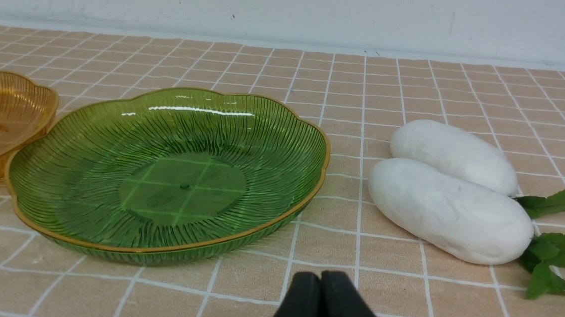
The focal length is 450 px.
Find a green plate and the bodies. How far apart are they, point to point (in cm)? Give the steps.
Green plate: pixel (74, 241), depth ≈ 28.6 cm
Bodies: pixel (446, 210), depth ≈ 33.1 cm
Offset in the image plane ≈ 24.8 cm
Depth offset = 33.1 - 28.6 = 4.5 cm
Distance = √(offset in the image plane² + depth offset²) = √(24.8² + 4.5²) = 25.2 cm
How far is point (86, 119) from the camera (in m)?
0.437
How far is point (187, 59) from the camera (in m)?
0.670
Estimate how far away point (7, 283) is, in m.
0.300
